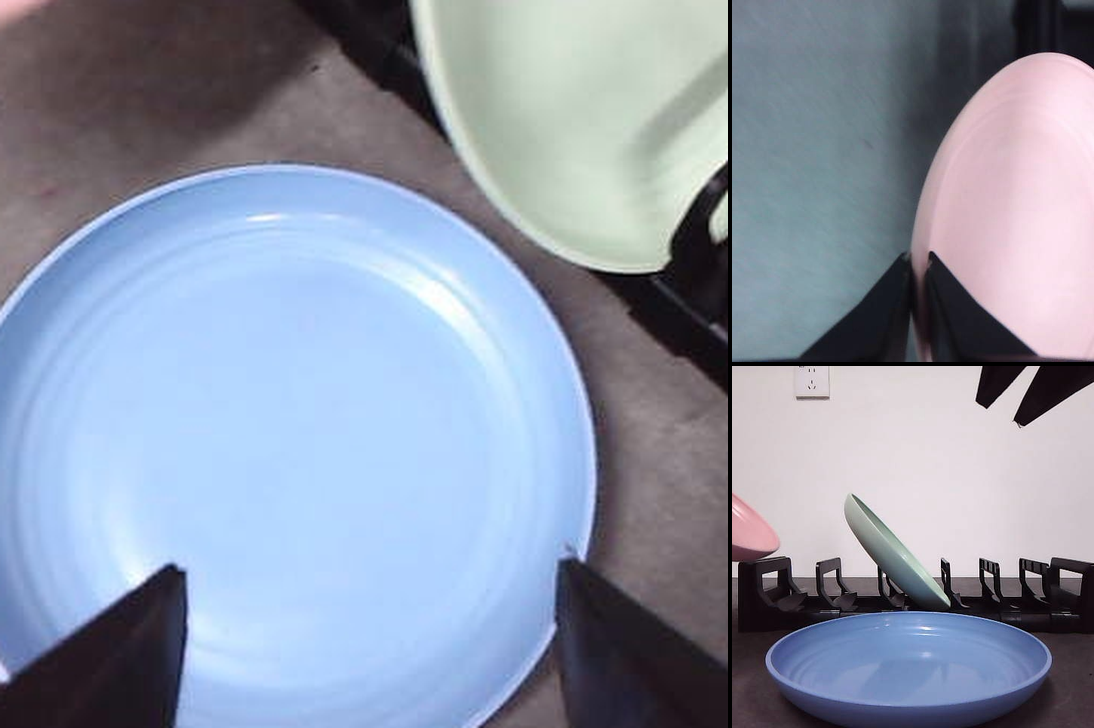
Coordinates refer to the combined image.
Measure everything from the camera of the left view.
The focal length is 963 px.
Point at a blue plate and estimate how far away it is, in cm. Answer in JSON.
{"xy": [274, 471], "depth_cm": 31.7}
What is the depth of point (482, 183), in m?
0.272
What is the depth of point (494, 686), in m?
0.278
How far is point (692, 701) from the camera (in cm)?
8.5
